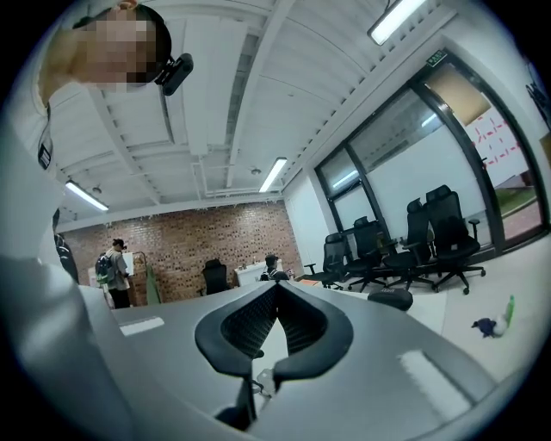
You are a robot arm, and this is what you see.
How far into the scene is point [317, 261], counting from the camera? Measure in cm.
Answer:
About 299.7cm.
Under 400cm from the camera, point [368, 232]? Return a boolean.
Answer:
True
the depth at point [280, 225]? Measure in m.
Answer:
About 3.745m.
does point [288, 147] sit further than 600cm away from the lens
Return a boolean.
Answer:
False
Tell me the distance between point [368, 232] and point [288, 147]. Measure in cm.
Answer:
About 225.5cm.
